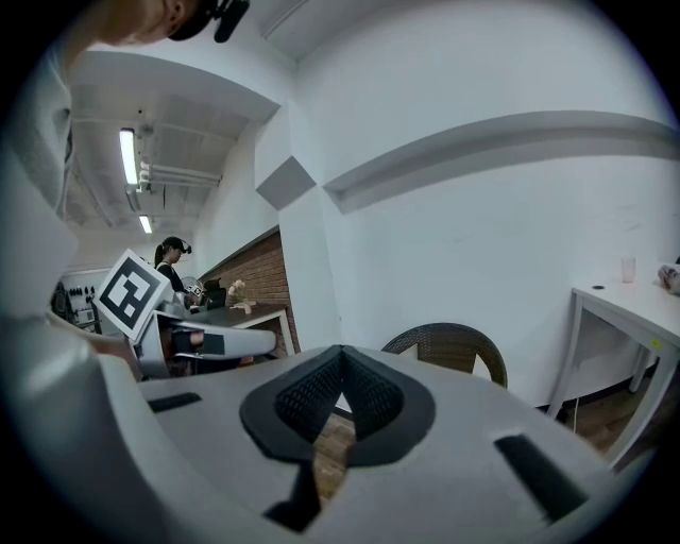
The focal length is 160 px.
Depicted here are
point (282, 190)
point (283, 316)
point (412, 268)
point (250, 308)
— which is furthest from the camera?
point (283, 316)

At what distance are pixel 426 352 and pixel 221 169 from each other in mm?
3519

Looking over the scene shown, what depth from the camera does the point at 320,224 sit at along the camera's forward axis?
821mm

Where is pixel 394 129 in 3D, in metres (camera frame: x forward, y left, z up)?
(0.564, -0.238, 0.621)

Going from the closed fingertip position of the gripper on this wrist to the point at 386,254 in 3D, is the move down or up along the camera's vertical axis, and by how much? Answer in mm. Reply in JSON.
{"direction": "up", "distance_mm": 125}

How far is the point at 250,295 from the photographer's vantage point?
6.083 feet

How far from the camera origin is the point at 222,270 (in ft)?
8.265

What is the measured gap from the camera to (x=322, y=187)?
84.0cm

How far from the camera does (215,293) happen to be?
194.6 cm

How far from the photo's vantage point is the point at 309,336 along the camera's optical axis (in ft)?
3.116

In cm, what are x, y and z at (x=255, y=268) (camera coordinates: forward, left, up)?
(170.9, 98.3, -0.1)

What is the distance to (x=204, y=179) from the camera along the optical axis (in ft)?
6.511

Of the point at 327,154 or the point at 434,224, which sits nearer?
the point at 434,224

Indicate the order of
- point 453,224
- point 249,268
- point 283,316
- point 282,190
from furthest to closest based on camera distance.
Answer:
point 249,268 → point 283,316 → point 282,190 → point 453,224

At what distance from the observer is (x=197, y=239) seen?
3.541m

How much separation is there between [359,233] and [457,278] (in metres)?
0.555

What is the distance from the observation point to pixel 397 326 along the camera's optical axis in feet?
2.653

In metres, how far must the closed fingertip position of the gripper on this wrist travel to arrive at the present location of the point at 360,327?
0.893

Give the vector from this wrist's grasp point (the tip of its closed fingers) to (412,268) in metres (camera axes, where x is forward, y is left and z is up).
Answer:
(0.640, -0.356, 0.053)

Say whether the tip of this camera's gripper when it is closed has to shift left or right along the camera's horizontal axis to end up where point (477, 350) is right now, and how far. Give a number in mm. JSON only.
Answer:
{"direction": "right", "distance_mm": 547}

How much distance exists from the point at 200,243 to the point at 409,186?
4.633m

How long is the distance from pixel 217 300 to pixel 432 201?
2.671m

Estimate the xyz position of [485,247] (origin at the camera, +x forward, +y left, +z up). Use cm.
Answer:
(54.7, -61.2, 9.0)

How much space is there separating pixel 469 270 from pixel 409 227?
13.30 inches

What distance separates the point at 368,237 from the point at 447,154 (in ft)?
1.923

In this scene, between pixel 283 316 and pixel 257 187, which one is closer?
pixel 257 187
